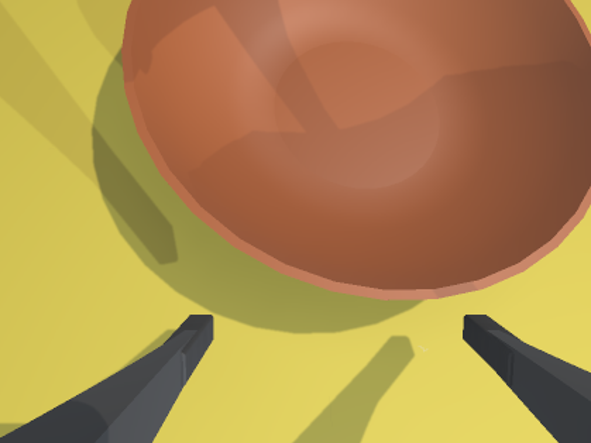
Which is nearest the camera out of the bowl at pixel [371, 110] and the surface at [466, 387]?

surface at [466, 387]

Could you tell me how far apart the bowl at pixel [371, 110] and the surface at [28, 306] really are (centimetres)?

16.0

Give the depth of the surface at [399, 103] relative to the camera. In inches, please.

7.1

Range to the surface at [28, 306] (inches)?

5.6

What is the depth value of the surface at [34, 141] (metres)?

0.163

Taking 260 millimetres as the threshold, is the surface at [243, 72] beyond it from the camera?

No.

